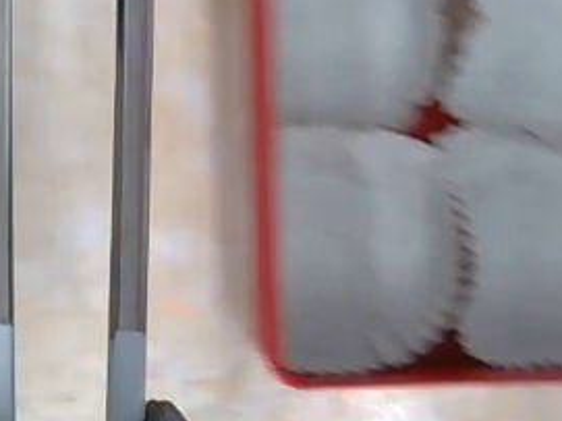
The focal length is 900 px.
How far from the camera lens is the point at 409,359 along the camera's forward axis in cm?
33.9

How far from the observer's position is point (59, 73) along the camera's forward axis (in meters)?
0.34

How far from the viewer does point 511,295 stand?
34.4cm

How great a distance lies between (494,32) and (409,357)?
0.12 metres

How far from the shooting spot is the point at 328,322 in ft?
1.12

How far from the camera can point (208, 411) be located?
34.0cm

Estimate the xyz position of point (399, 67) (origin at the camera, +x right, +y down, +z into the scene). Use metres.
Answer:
(0.041, -0.051, 0.351)

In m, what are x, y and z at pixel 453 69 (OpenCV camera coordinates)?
(0.060, -0.050, 0.352)

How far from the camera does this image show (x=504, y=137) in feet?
1.16

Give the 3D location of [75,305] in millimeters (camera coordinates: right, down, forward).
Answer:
(-79, 36, 336)

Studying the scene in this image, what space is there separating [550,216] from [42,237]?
18.7 cm

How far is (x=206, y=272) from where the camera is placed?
342 mm

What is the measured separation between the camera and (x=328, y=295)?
1.125ft

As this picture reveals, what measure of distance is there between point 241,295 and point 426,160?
8.3cm

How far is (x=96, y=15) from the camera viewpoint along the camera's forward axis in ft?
1.12
